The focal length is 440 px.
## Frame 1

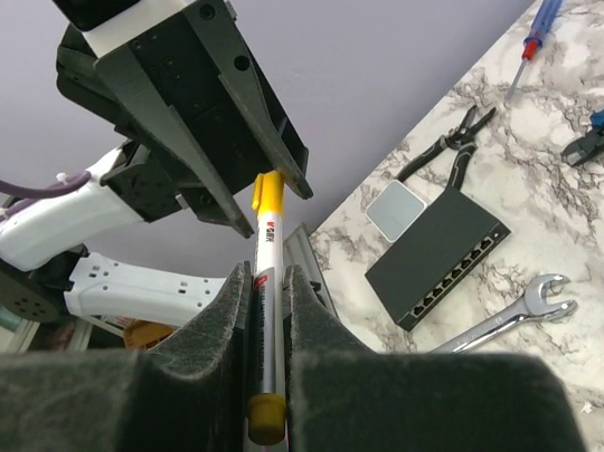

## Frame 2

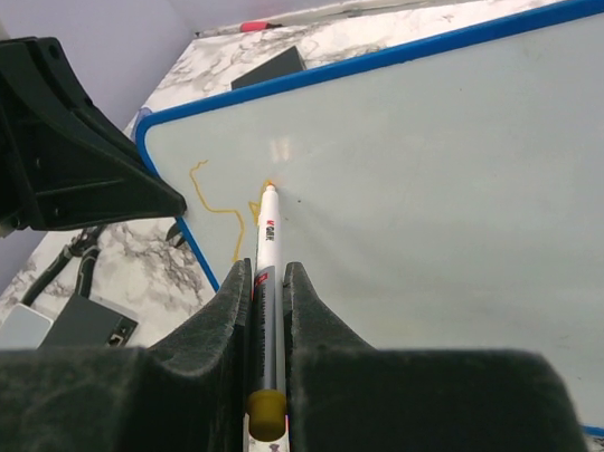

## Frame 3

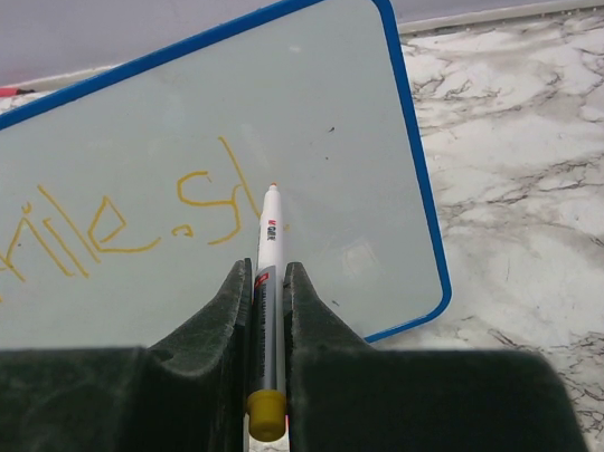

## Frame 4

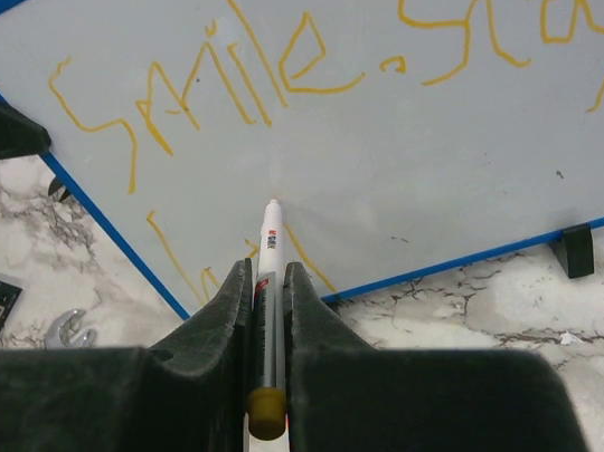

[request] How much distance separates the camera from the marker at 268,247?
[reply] 0.166 meters
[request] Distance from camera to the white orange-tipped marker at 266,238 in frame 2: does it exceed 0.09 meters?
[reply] Yes
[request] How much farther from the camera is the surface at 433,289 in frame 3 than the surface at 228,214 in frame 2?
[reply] 0.038 meters
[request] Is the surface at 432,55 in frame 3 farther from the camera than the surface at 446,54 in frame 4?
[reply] Yes
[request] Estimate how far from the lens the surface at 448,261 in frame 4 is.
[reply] 0.260 meters
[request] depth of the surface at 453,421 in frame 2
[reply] 0.032 meters
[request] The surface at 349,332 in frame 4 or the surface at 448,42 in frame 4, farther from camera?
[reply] The surface at 448,42 in frame 4
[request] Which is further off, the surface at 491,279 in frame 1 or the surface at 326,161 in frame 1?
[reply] The surface at 326,161 in frame 1
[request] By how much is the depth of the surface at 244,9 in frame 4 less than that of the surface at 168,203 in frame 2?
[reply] 0.072 meters
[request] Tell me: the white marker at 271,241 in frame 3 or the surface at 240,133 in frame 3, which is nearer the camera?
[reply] The white marker at 271,241 in frame 3
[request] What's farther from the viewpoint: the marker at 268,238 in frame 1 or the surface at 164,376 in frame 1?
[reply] The marker at 268,238 in frame 1
